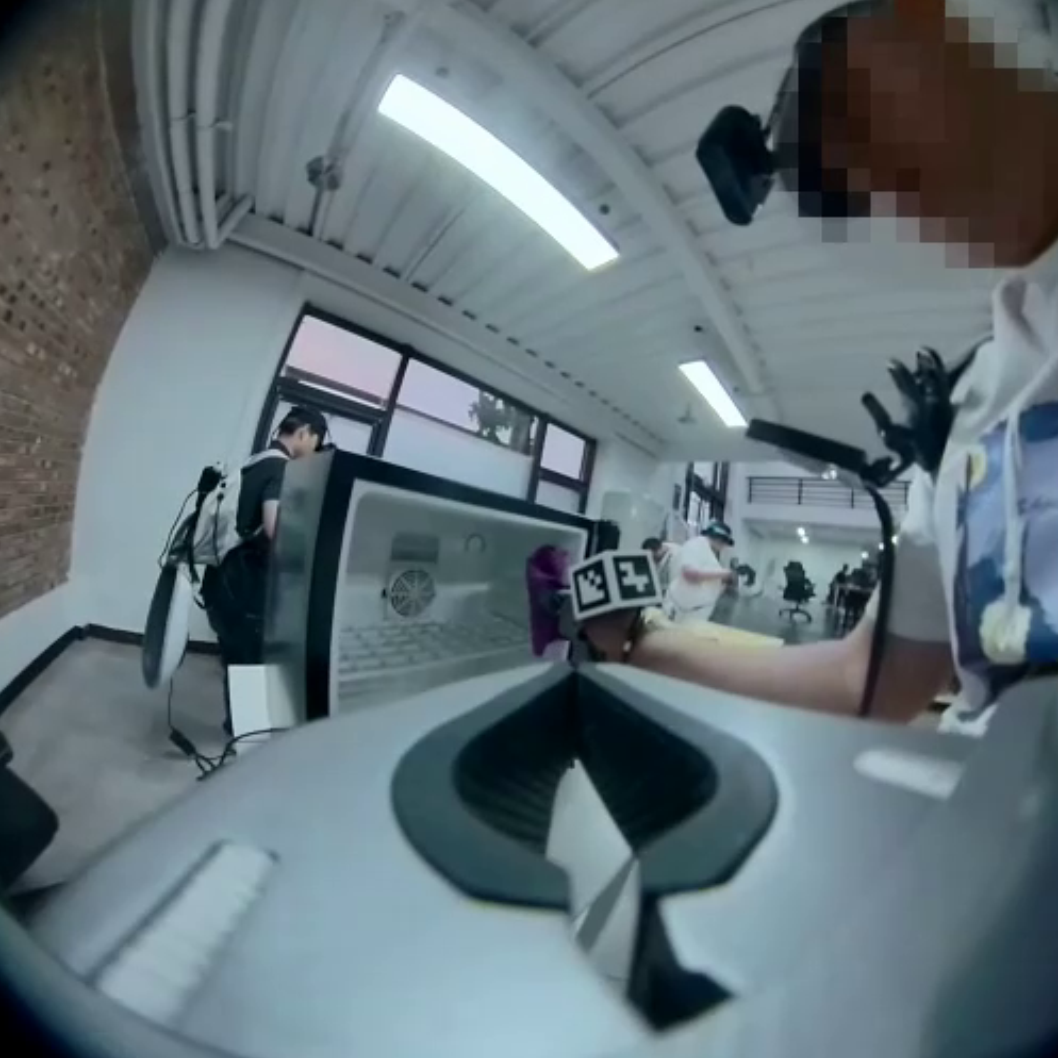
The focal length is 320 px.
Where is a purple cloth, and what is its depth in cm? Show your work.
Position in the image: (546, 573)
Edge pixels: (547, 546), (547, 646)
Size in pixels = 646 - 546 = 100 px
Physical size: about 14.4 cm
Distance from the camera = focal length * physical size / size in pixels = 320 * 14.4 / 100 = 46.1 cm
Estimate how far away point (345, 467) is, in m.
0.215
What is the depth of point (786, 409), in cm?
257.5
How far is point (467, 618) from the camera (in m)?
0.506
